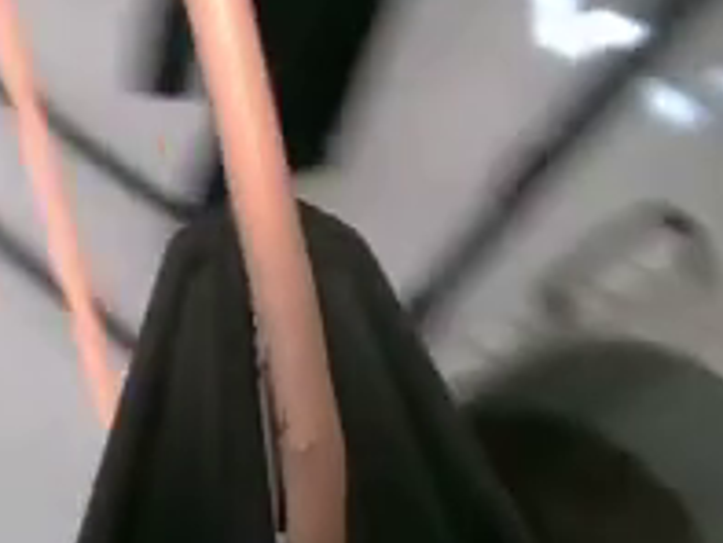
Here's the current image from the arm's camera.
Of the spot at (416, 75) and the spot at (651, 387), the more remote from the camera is the spot at (416, 75).
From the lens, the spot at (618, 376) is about one thousand one hundred sixteen millimetres away.
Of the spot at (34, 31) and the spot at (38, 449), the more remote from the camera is the spot at (34, 31).
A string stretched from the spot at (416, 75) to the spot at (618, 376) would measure five hundred twenty-eight millimetres.
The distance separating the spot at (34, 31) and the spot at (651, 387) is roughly seven hundred sixty-seven millimetres.
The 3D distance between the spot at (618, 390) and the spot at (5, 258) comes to six hundred nineteen millimetres.
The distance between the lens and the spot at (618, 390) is one thousand one hundred thirty millimetres.
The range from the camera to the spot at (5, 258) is one thousand two hundred six millimetres.
